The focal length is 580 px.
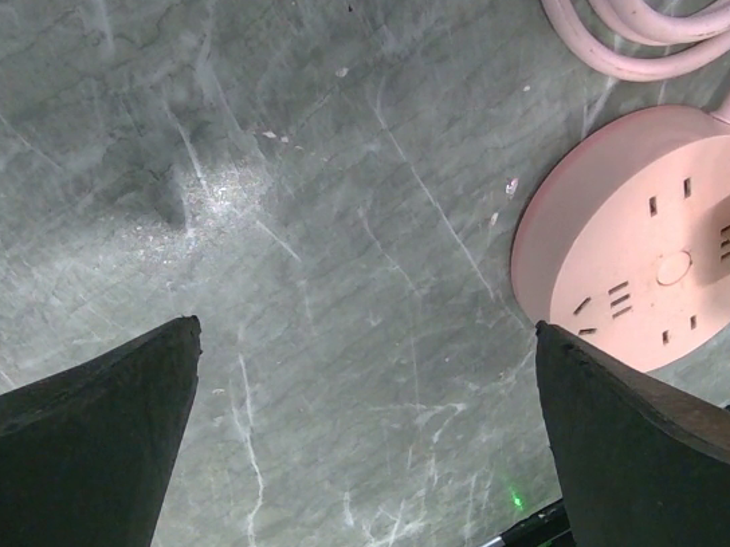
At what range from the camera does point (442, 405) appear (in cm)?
25.0

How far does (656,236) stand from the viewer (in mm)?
188

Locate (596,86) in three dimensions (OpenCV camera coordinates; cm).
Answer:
(7.5, -6.1, 18.4)

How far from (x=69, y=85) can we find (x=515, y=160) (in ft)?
0.43

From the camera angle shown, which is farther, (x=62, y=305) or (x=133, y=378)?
(x=62, y=305)

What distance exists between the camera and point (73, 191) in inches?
6.22

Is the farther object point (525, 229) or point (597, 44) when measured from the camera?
point (525, 229)

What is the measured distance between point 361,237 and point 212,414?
0.09 metres

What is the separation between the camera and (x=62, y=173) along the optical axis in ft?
0.51

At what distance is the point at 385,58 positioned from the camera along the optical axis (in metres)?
0.16

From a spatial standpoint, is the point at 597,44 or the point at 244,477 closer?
the point at 597,44

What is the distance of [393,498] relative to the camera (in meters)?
0.28

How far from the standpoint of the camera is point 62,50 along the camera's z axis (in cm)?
13.9

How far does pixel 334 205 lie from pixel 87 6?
0.273 feet

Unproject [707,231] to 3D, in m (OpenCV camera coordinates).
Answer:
(0.118, -0.015, 0.193)

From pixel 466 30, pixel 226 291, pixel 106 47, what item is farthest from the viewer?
pixel 226 291

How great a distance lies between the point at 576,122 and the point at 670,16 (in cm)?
4.1

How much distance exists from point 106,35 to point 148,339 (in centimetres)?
7.4

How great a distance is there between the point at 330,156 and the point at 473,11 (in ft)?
0.19

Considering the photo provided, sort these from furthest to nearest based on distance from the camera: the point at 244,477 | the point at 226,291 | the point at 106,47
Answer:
the point at 244,477
the point at 226,291
the point at 106,47

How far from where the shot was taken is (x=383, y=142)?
0.17m

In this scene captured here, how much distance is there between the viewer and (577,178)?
0.18 metres

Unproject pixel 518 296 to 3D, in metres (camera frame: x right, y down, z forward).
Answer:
(0.058, 0.009, 0.218)
